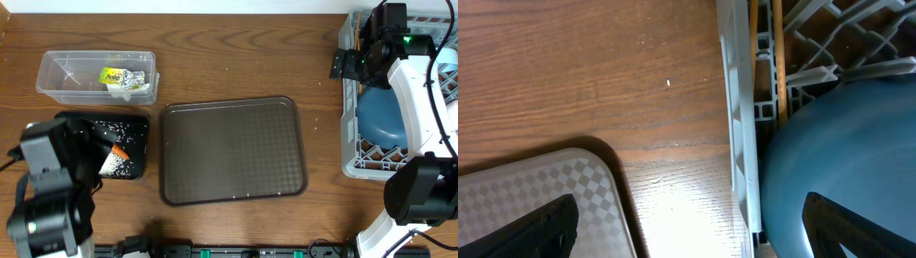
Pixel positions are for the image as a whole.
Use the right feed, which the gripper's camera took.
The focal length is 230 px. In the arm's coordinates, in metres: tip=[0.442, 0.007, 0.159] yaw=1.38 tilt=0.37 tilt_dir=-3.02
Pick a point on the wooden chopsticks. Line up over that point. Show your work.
Wooden chopsticks: pixel (777, 49)
Going straight down, the gripper lands at: (703, 147)
Error right in the image ≈ 0.069 m
Error up in the image ≈ 0.099 m
Image right, in the arm's axes = (cos(yaw), sin(yaw)) = (cos(1.38), sin(1.38)) = (0.190, 0.982)
Image up, in the arm's axes = (-sin(yaw), cos(yaw)) = (-0.982, 0.190)
Move = error right × image right + error up × image up = 0.069 × (0.190, 0.982) + 0.099 × (-0.982, 0.190) = (-0.084, 0.087) m
Goal = tip + move = (0.442, 0.007) + (-0.084, 0.087) = (0.358, 0.094) m
Distance to move = √((-0.084)² + 0.087²) = 0.121 m
Lined up to begin with (within 0.02 m)? 0.121 ≥ 0.02, so no
